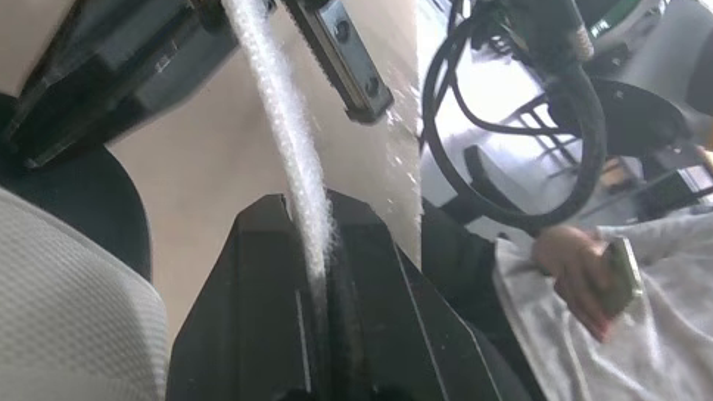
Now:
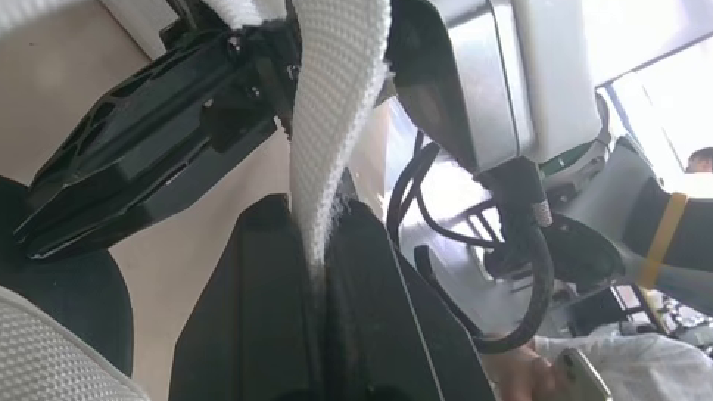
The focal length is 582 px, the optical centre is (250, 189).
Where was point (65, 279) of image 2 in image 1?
[68, 185]
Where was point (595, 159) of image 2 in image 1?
[649, 12]
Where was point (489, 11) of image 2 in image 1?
out of view
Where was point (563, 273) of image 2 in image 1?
[617, 140]
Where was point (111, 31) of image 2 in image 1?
out of view
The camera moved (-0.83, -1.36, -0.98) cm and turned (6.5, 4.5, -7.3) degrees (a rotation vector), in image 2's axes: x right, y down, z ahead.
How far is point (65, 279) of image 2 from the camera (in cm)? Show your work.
Match in image 1: (68, 185)
Lens distortion: small
With the camera's turn undone = (68, 185) rotated by (-6.5, -4.5, 7.3) degrees = (14, 225)
Parallax in y = 225 − 279 = -54 px
Pixels from centre = 225 − 189 = 36 px
Depth = (focal length × move down − pixels from centre × move ahead) ÷ parallax = (582 × (-1.36) − 36 × (-0.98)) ÷ (-54) = (-791.52 − (-35.28)) ÷ (-54) = -756.24 ÷ (-54) = 14.0 cm
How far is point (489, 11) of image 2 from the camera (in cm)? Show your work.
Match in image 1: out of view, so can't triangulate
Depth by eye ≈ 10.2 cm
